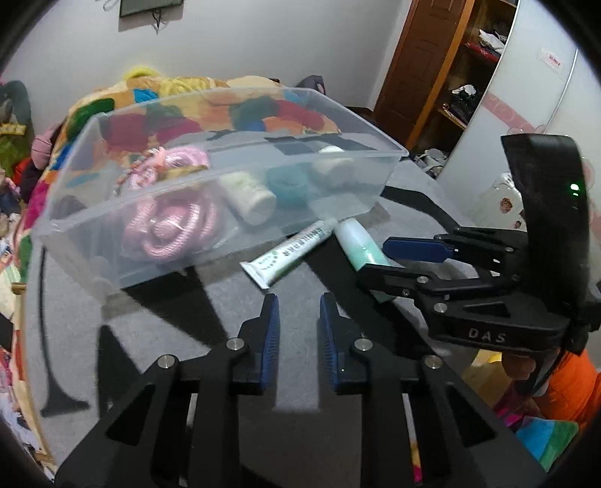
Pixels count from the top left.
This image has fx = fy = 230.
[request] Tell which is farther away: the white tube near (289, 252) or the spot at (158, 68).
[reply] The spot at (158, 68).
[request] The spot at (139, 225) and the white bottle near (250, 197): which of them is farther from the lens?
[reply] The white bottle near (250, 197).
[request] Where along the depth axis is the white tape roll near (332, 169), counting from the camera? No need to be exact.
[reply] 14 cm.
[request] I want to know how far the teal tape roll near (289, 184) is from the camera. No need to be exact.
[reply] 13 cm.
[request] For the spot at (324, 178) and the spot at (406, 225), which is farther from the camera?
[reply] The spot at (406, 225).
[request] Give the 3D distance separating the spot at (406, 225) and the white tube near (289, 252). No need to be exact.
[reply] 13 cm.
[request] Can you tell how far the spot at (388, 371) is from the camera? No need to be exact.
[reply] 6 cm.
